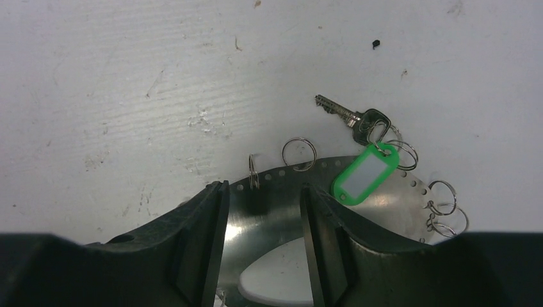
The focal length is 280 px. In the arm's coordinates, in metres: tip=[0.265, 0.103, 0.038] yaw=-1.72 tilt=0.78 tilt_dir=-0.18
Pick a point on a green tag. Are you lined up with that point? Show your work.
Green tag: at (374, 165)
Where the gripper would land if lowered straight down: (262, 175)
Error right in the picture ≈ 0.071 m
Error up in the picture ≈ 0.008 m
Picture right, in the arm's axes = (cos(yaw), sin(yaw)) = (cos(-1.72), sin(-1.72)) = (-0.149, -0.989)
Picture up, in the arm's axes = (-sin(yaw), cos(yaw)) = (0.989, -0.149)
Move = error right × picture right + error up × picture up = 0.071 × (-0.149, -0.989) + 0.008 × (0.989, -0.149) = (-0.003, -0.071) m
New position = tip + move = (0.265, 0.103) + (-0.003, -0.071) = (0.262, 0.032) m
Length of the move = √((-0.003)² + (-0.071)²) = 0.071 m
Lined up (within 0.02 m)? 0.071 ≥ 0.02, so no
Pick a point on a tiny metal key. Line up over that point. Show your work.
Tiny metal key: at (360, 121)
Where the gripper would land if lowered straight down: (262, 175)
Error right in the picture ≈ 0.064 m
Error up in the picture ≈ 0.036 m
Picture right, in the arm's axes = (cos(yaw), sin(yaw)) = (cos(-1.72), sin(-1.72)) = (-0.149, -0.989)
Picture up, in the arm's axes = (-sin(yaw), cos(yaw)) = (0.989, -0.149)
Move = error right × picture right + error up × picture up = 0.064 × (-0.149, -0.989) + 0.036 × (0.989, -0.149) = (0.026, -0.069) m
New position = tip + move = (0.265, 0.103) + (0.026, -0.069) = (0.291, 0.034) m
Length of the move = √(0.026² + (-0.069)²) = 0.074 m
Lined up before moving (within 0.02 m)? 0.074 ≥ 0.02, so no
